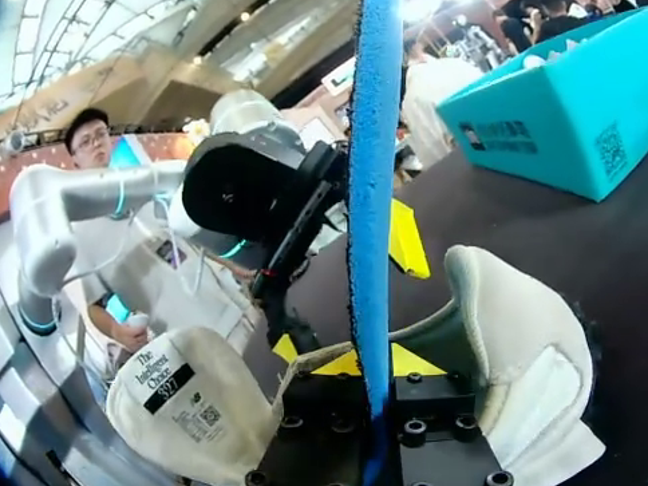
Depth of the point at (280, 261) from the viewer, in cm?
21.5 centimeters
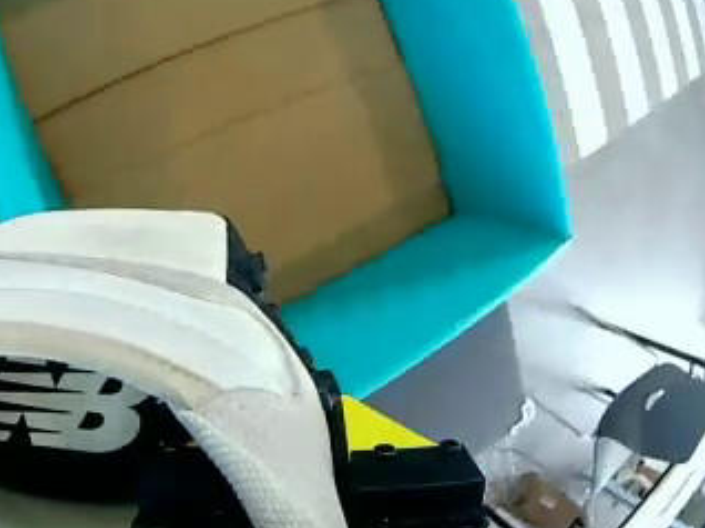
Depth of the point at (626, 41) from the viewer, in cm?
167.3 centimeters
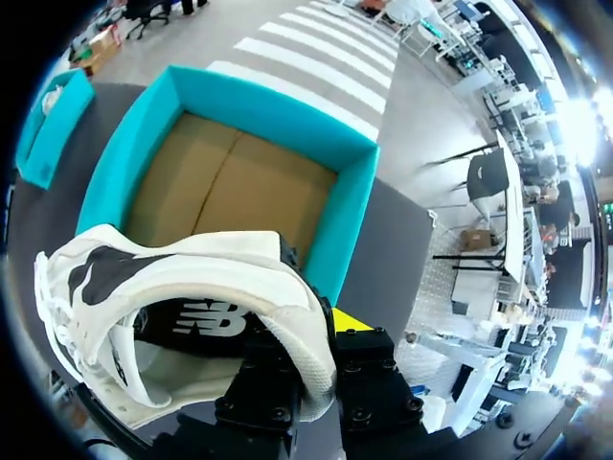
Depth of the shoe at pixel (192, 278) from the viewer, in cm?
6.2 centimeters
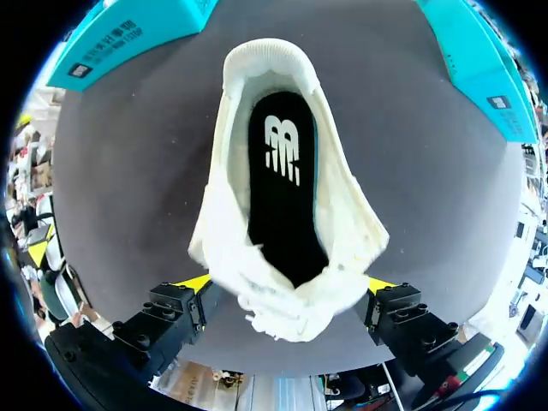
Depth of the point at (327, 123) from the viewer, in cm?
9.2 centimeters
